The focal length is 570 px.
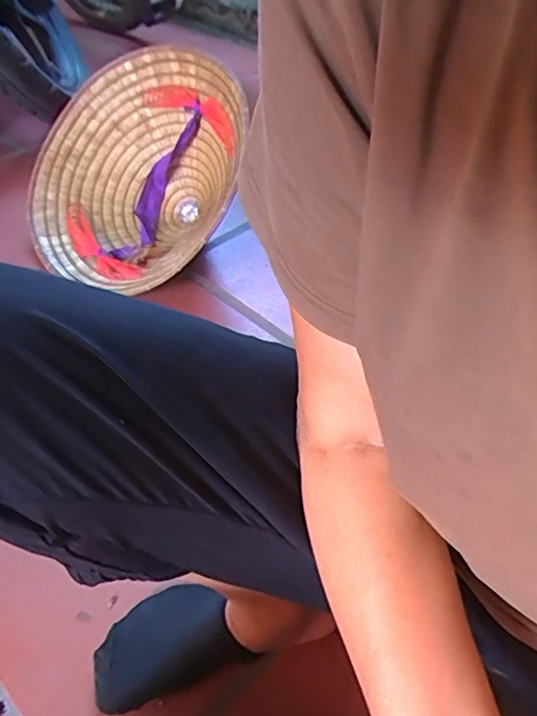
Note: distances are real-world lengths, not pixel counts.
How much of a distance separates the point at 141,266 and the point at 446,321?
2.523ft

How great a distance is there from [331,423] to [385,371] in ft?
0.351

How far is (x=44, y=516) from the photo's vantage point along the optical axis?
265 mm

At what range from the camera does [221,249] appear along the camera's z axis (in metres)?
0.970

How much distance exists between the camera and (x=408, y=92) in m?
0.171

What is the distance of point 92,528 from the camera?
279 millimetres

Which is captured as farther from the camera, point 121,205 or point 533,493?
point 121,205

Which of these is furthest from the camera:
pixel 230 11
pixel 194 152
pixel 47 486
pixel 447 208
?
pixel 230 11

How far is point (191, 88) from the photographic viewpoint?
87.7cm

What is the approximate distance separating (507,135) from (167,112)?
2.963 feet

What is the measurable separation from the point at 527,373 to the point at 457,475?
0.167 feet

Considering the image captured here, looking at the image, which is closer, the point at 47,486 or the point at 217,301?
the point at 47,486

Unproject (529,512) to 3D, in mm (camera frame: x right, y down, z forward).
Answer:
(85, 50, 186)

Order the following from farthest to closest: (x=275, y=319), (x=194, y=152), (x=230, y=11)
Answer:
(x=230, y=11) > (x=194, y=152) > (x=275, y=319)

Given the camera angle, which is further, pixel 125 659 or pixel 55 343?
pixel 125 659

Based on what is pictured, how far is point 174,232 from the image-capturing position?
1.008 meters

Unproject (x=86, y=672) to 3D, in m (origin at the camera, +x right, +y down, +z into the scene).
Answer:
(-0.166, 0.286, 0.521)

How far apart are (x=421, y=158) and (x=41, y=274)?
0.648 feet

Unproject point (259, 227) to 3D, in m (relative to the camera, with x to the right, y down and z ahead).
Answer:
(-0.005, -0.069, 0.303)

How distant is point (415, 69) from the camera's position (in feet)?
0.551

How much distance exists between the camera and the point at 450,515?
0.226 metres

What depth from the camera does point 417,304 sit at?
0.621 feet

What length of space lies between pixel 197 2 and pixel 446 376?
6.304 ft
